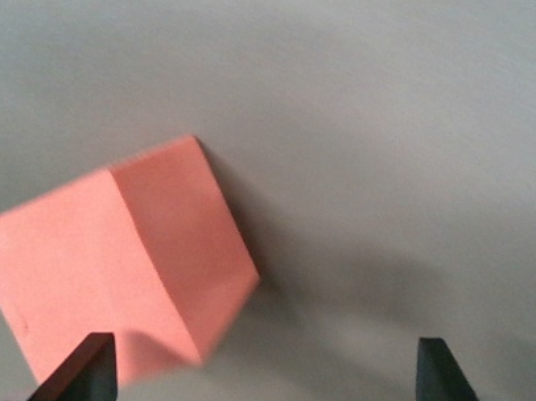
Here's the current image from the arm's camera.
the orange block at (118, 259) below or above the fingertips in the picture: above
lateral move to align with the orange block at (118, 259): left by 0.043 metres
